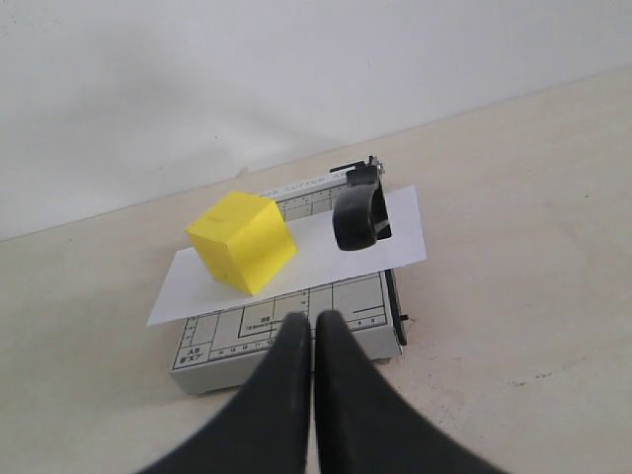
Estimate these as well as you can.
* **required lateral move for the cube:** left
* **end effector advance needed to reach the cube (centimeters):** 26.2
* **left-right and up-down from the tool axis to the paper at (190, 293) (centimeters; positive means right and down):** (-11.0, 15.0)
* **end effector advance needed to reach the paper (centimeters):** 29.3
